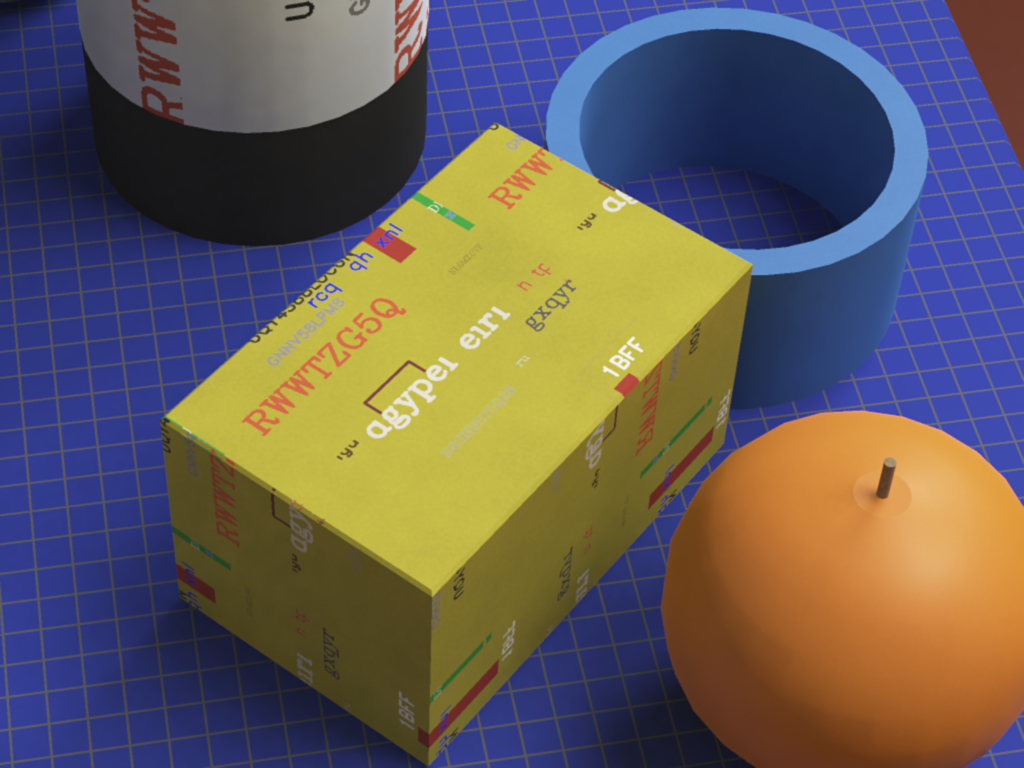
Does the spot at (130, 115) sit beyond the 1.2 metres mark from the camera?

No.

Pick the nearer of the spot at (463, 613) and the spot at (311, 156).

The spot at (463, 613).

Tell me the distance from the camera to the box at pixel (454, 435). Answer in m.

Approximately 0.506 metres.

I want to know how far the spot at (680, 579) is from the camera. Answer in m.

Approximately 0.503 metres.

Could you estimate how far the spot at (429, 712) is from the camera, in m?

Approximately 0.513 metres.

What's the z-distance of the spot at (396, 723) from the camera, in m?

Approximately 0.525 metres.

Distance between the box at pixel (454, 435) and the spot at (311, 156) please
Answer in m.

Approximately 0.126 metres.

